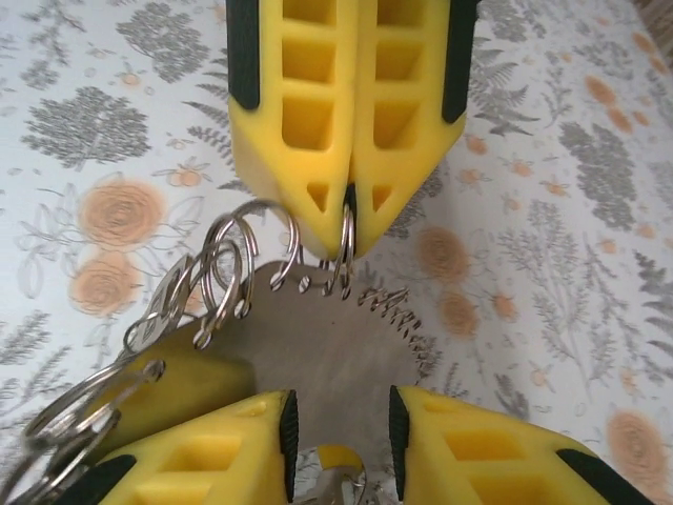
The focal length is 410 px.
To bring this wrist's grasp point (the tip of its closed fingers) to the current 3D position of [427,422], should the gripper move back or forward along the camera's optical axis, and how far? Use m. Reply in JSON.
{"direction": "back", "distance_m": 0.021}

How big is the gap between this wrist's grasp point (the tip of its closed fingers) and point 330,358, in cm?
1.9

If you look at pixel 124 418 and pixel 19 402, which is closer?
pixel 124 418

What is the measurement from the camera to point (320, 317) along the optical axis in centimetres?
10.3

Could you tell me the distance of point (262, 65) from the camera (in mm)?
79

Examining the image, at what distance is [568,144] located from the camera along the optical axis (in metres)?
0.38

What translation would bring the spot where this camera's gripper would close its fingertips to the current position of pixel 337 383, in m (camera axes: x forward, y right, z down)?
(0.022, -0.002, 0.001)

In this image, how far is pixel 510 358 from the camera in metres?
0.26

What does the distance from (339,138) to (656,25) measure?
2.435 feet

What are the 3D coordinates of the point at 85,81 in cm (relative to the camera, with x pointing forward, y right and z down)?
(24.6, -15.4, -10.3)

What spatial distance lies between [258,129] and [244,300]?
37 millimetres

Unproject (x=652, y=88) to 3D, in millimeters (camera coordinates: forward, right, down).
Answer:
(488, 376, -196)

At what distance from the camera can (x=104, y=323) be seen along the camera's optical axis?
193mm

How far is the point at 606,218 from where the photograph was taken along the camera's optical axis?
0.35 m

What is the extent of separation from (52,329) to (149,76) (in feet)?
0.55

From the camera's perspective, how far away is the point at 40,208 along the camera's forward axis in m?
0.21

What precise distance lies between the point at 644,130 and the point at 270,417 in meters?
0.52

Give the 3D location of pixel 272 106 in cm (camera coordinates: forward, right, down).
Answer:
(8.1, -1.3, -2.9)

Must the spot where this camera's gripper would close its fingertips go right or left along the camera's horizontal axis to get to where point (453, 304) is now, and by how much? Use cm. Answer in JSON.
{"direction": "right", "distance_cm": 7.1}

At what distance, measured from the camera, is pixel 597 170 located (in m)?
0.38

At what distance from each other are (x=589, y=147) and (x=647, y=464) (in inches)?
10.71

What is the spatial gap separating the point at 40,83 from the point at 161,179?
0.09 metres

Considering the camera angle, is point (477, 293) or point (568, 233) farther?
point (568, 233)

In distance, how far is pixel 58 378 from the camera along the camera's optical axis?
0.18m

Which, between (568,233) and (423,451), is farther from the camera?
(568,233)

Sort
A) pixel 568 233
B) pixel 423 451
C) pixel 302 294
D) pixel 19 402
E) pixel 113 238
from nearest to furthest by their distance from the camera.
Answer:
pixel 423 451 < pixel 302 294 < pixel 19 402 < pixel 113 238 < pixel 568 233

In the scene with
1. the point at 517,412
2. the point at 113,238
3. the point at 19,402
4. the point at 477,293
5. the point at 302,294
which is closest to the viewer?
the point at 302,294
